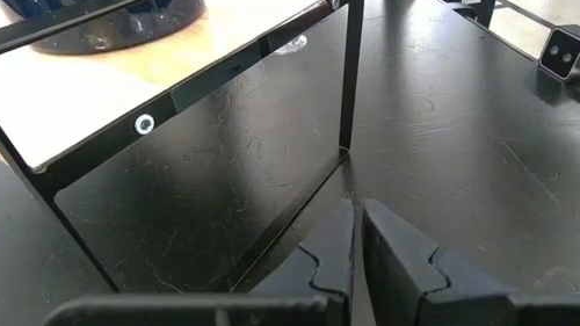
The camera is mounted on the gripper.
Operator: What is the true 3D distance from the spot at [165, 197] to the spot at [436, 183]?
A: 22.4 centimeters
B: 54.1 centimeters
C: 14.4 centimeters
D: 34.8 centimeters
Robot: A
Operator: What is the true 3D distance from the spot at [534, 227] to the spot at [404, 123]?
A: 15.1 centimeters
B: 28.8 centimeters
Robot: A
Operator: What is the true 3D distance from the spot at [127, 212] to the spot at [477, 50]?
A: 61.4 centimeters
B: 43.4 centimeters
C: 123.0 centimeters
D: 86.9 centimeters
Robot: B
Operator: Which object lies further away from the lens, the spot at [404, 123] or the spot at [534, 227]?
A: the spot at [404, 123]
B: the spot at [534, 227]
Robot: A
Operator: how far away is the spot at [477, 50] from the camera in this shot
A: 45.3 centimeters
B: 87.2 centimeters
Robot: A
Operator: distance camera the spot at [436, 183]
A: 29.5 centimeters
B: 11.5 centimeters
C: 47.3 centimeters
D: 18.4 centimeters
Robot: A
